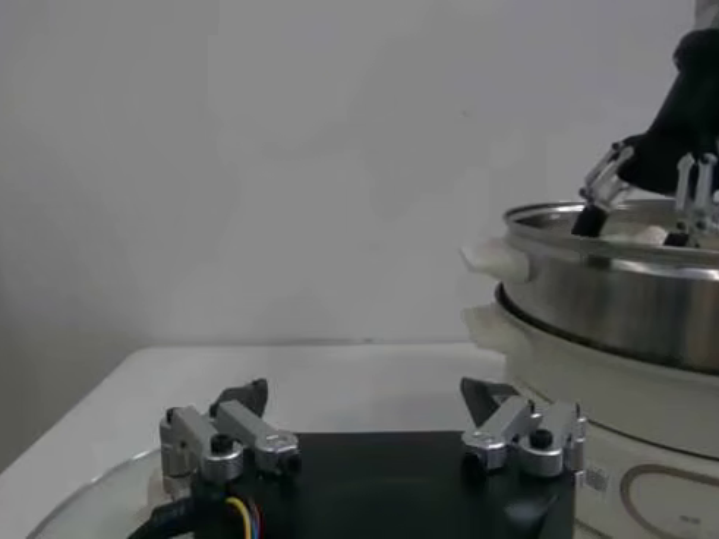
In the real scene, point (299, 343) and point (133, 158) are separated by 351 mm, point to point.
Looking through the camera, point (425, 188) is about 669 mm away.
The camera's distance to point (696, 365) comes out to 283 mm.
Point (653, 343) appears at a camera distance of 294 mm.
Straight-line distance, point (450, 280) to point (453, 344): 94 mm.
Point (133, 158) has a depth from the camera of 653 mm.
The z-distance from the camera to point (453, 344) is 706 mm.
